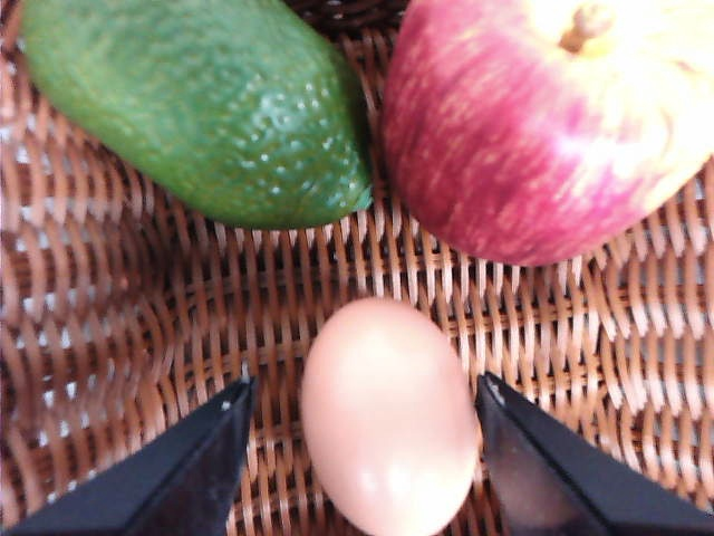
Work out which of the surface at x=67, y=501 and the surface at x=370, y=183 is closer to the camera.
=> Pretty sure it's the surface at x=67, y=501.
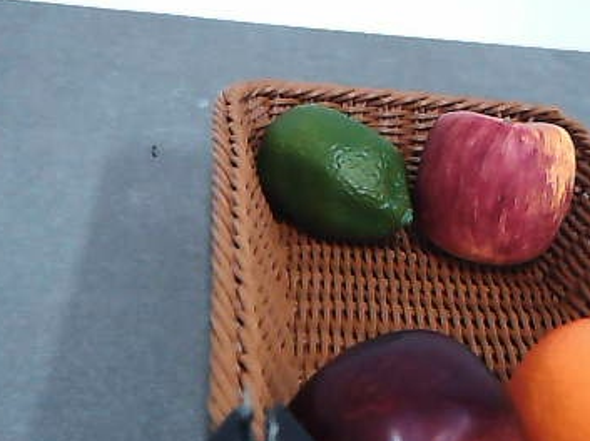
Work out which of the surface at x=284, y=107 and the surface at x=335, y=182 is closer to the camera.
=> Pretty sure it's the surface at x=335, y=182.
